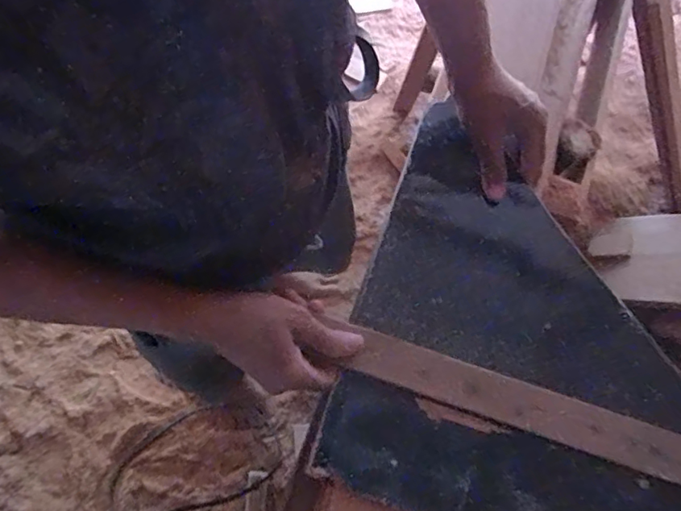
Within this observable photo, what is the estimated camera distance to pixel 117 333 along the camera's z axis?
119.0 cm

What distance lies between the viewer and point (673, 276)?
3.470 ft

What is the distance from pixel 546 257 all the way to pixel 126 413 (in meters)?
0.980

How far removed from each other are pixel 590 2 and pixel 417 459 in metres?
0.598

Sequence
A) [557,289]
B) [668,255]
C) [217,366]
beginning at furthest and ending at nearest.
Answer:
1. [217,366]
2. [668,255]
3. [557,289]

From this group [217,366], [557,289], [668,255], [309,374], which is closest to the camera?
[309,374]

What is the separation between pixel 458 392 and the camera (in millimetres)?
462

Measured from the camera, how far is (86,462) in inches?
43.16

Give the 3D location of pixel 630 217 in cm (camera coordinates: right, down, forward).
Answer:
(61.4, -8.1, 114.8)

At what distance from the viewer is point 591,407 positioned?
46.0cm

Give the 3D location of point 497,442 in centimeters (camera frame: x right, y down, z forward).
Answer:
(13.5, 16.3, 46.1)

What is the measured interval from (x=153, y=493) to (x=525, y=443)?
90.4 cm

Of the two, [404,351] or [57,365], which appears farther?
[57,365]

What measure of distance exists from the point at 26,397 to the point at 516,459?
1091 mm

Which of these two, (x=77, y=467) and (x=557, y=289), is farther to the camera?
(x=77, y=467)

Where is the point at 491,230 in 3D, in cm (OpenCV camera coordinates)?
(15.0, -2.4, 53.3)

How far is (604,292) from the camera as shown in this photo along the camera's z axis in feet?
1.663

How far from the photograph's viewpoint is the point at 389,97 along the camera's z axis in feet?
4.679

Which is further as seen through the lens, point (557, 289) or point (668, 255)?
point (668, 255)

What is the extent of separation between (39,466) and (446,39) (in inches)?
45.93

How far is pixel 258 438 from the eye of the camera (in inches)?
44.24

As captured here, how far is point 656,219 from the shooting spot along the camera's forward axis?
1.114 metres
